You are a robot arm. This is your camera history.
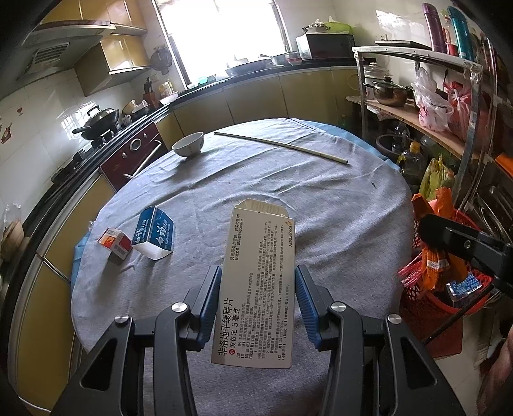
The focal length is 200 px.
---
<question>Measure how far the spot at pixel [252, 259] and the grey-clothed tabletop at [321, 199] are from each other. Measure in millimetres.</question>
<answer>The estimated distance from the grey-clothed tabletop at [321, 199] to the spot at pixel [252, 259] is 236 millimeters.</answer>
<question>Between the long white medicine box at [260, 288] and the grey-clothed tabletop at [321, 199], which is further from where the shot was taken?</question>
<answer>In terms of distance to the camera, between the grey-clothed tabletop at [321, 199] and the long white medicine box at [260, 288] the larger belongs to the grey-clothed tabletop.</answer>
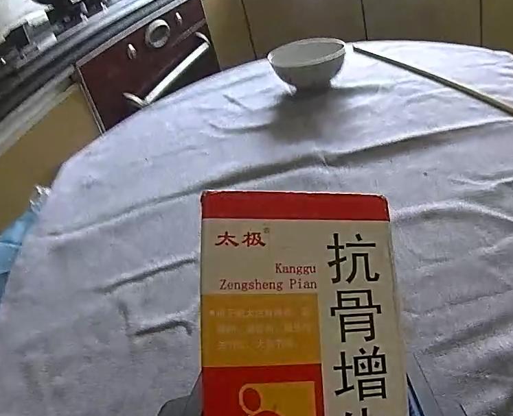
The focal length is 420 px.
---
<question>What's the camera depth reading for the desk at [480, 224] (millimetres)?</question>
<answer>From the viewpoint of this photo, the desk at [480, 224] is 325 millimeters away.</answer>
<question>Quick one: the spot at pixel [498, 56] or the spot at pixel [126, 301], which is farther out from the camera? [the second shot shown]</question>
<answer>Between the spot at pixel [126, 301] and the spot at pixel [498, 56], the one lying at greater depth is the spot at pixel [498, 56].</answer>
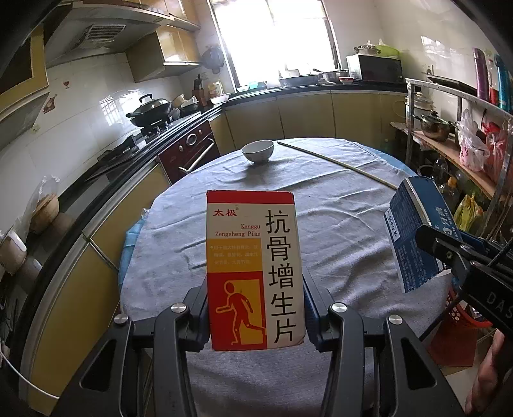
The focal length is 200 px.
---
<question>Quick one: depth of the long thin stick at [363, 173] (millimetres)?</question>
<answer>From the lens, the long thin stick at [363, 173] is about 477 millimeters away.</answer>
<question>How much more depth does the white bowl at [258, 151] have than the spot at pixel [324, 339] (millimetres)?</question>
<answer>The distance from the camera to the white bowl at [258, 151] minus the distance to the spot at pixel [324, 339] comes out to 550 millimeters.</answer>
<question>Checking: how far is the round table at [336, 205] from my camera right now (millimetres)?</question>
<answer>The round table at [336, 205] is at a depth of 412 millimeters.</answer>
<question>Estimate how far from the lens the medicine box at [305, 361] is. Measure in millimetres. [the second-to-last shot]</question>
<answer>The medicine box at [305, 361] lies at roughly 86 millimeters from the camera.</answer>
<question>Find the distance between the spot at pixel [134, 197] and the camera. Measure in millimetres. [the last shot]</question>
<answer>Looking through the camera, the spot at pixel [134, 197] is about 560 millimeters away.</answer>
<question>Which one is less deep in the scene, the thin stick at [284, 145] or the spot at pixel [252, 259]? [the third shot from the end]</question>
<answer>Of the thin stick at [284, 145] and the spot at pixel [252, 259], the shallower in depth is the spot at pixel [252, 259].</answer>
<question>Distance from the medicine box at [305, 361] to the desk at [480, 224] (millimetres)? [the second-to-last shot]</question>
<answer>The actual distance between the desk at [480, 224] and the medicine box at [305, 361] is close to 300 millimeters.</answer>
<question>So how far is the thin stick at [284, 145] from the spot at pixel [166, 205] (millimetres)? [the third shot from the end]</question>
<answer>distance from the thin stick at [284, 145] to the spot at pixel [166, 205] is roughly 333 millimeters</answer>
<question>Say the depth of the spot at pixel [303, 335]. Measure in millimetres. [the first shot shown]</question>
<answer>The spot at pixel [303, 335] has a depth from the camera of 182 millimeters.</answer>
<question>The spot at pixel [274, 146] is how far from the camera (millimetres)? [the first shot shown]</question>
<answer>The distance from the camera to the spot at pixel [274, 146] is 499 millimeters.</answer>
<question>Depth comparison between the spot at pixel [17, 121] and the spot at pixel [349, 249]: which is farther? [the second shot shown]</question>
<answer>Of the pair the spot at pixel [17, 121] and the spot at pixel [349, 249], the one farther out is the spot at pixel [17, 121].</answer>
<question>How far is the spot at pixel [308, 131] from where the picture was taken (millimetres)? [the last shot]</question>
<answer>In camera coordinates, the spot at pixel [308, 131] has a depth of 1413 millimeters.</answer>
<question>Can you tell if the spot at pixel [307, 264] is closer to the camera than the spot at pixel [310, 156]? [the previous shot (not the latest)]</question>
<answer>Yep</answer>
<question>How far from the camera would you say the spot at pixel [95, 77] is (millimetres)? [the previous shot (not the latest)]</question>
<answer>The spot at pixel [95, 77] lies at roughly 703 millimeters from the camera.</answer>
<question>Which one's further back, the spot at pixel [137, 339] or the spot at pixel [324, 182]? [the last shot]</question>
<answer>Of the spot at pixel [137, 339] and the spot at pixel [324, 182], the one farther from the camera is the spot at pixel [324, 182].</answer>
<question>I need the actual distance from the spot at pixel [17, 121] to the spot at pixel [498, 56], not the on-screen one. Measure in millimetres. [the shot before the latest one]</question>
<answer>The straight-line distance between the spot at pixel [17, 121] and the spot at pixel [498, 56] is 772 millimeters.</answer>
